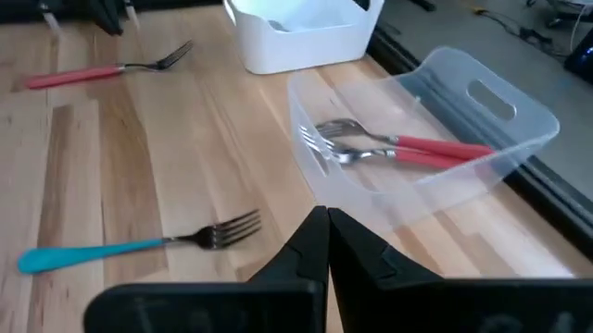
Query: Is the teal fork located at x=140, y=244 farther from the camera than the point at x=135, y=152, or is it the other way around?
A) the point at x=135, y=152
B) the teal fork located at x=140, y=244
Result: A) the point at x=135, y=152
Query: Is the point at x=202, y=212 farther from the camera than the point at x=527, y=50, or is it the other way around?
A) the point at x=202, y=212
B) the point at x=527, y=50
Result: B) the point at x=527, y=50
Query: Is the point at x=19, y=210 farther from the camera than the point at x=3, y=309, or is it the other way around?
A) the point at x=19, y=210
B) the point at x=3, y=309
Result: A) the point at x=19, y=210
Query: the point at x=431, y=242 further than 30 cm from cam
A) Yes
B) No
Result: B) No
